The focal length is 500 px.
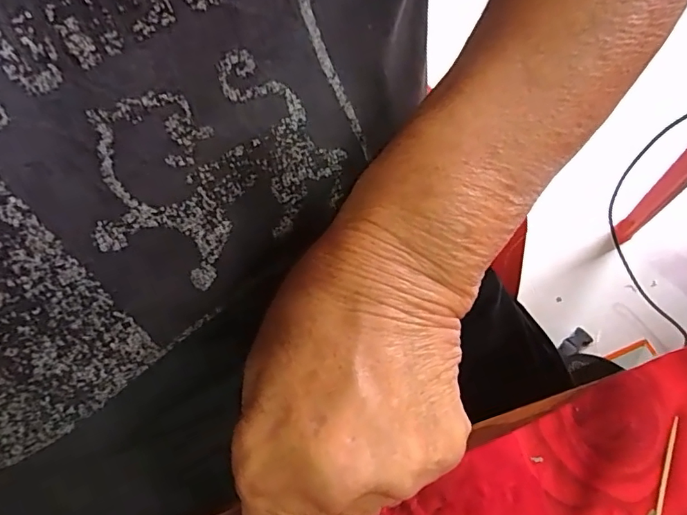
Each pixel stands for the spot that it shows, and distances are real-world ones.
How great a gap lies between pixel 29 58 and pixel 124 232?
4.8 centimetres

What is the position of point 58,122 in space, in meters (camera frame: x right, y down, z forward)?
(-0.068, -0.032, 0.136)

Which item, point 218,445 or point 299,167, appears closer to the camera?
point 299,167

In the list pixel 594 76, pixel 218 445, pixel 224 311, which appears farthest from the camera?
pixel 218 445

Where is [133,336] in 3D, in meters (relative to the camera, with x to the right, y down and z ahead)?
(-0.068, 0.027, 0.175)

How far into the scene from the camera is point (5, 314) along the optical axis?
5.67 inches

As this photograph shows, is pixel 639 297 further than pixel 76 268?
Yes

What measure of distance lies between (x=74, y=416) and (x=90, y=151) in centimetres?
9.0

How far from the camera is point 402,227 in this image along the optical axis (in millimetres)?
163

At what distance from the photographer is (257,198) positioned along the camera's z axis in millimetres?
179

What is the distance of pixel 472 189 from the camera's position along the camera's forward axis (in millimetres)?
163

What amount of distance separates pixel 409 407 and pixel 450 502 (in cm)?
9.2

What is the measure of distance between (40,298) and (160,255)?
34mm

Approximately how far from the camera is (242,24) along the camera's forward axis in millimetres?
151

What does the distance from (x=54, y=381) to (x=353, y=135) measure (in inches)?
4.96

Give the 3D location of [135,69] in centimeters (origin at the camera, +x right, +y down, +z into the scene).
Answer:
(-5.1, -4.7, 14.1)

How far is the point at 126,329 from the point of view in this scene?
172 millimetres

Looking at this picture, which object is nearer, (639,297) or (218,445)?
(218,445)

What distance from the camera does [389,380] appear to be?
15.2 centimetres

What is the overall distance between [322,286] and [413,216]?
3.7 cm

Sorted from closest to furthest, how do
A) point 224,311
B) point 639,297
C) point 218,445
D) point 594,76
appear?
point 594,76, point 224,311, point 218,445, point 639,297

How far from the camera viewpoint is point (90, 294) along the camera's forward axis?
15.9 centimetres

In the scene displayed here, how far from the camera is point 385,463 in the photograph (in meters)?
0.142
